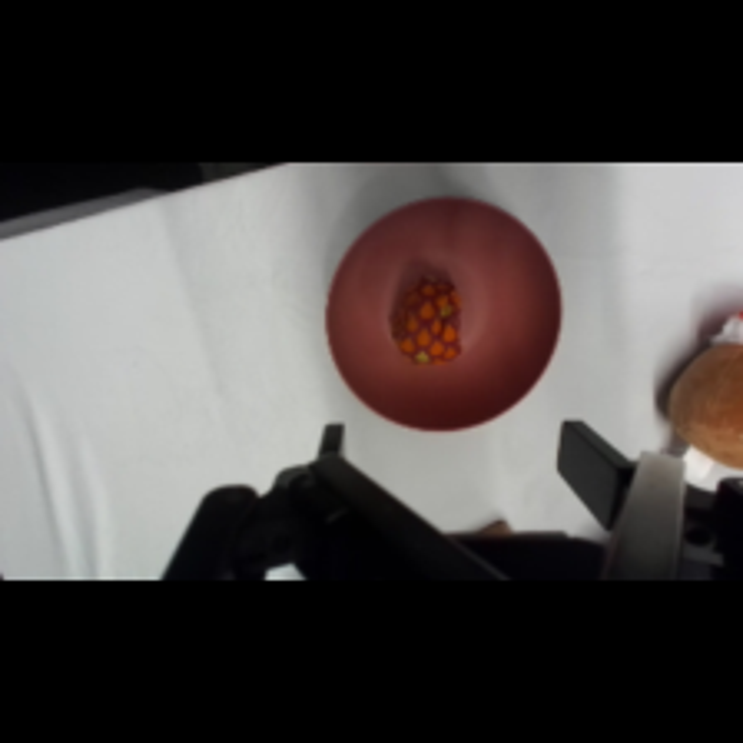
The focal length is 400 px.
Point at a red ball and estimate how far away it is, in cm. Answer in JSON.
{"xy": [429, 320], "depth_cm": 29.9}
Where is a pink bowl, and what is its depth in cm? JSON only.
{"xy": [369, 339], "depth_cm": 34.7}
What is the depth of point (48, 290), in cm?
36.1
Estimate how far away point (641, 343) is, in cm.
34.9
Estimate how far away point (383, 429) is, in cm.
38.1
